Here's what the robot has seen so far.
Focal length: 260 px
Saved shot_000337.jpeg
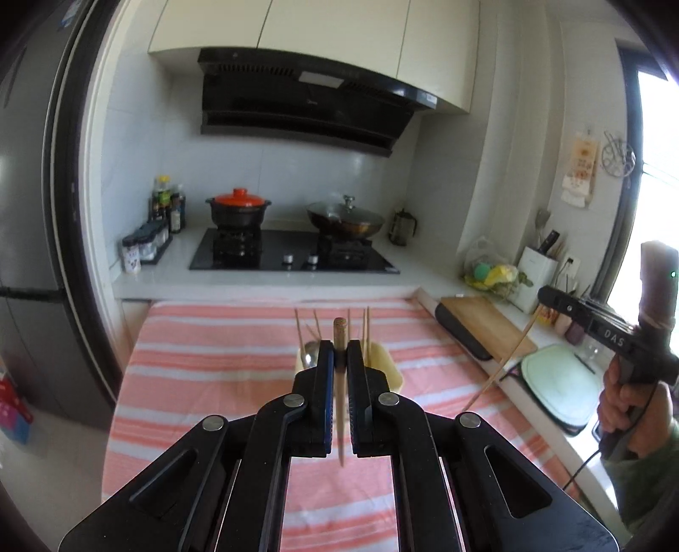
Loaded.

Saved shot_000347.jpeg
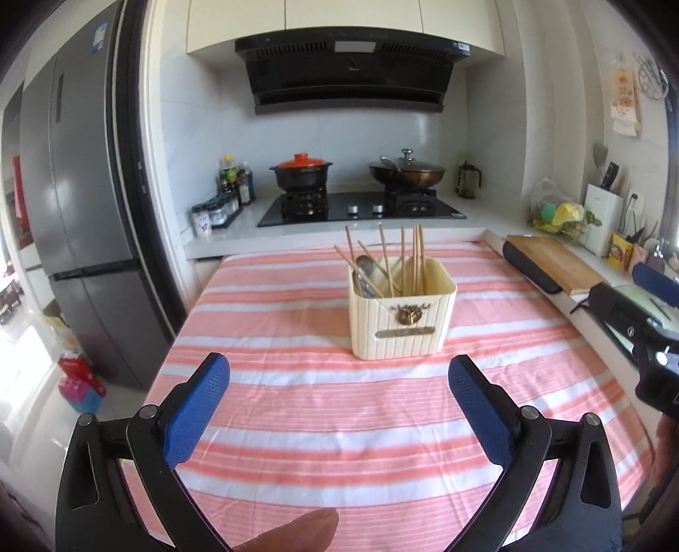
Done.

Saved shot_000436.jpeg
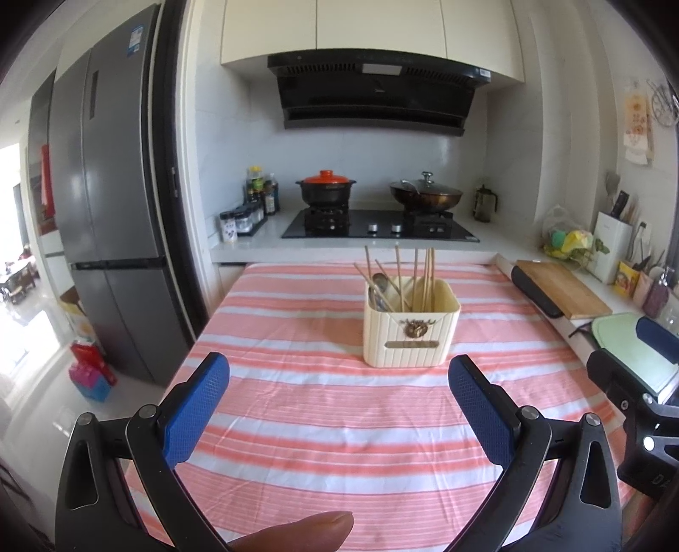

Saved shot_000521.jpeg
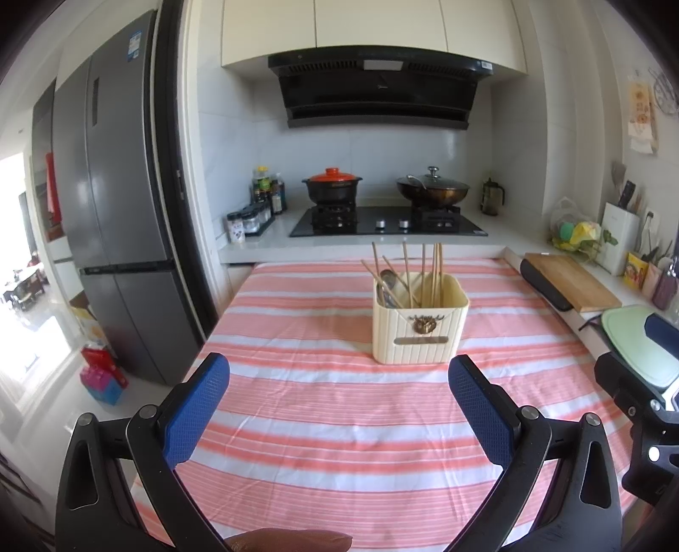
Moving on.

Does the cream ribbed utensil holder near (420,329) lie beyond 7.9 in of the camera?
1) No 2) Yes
2

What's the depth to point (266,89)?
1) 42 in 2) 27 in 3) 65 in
1

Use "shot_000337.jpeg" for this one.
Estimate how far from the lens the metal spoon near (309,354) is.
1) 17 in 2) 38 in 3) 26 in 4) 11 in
1

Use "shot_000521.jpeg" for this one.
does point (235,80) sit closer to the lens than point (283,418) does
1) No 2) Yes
1

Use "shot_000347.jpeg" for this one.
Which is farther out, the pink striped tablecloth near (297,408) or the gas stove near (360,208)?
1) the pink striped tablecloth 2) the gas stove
2

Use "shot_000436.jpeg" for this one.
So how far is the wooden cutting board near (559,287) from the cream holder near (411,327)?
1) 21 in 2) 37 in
1

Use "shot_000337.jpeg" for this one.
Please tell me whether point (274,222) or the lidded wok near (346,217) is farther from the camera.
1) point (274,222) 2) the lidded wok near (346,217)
1

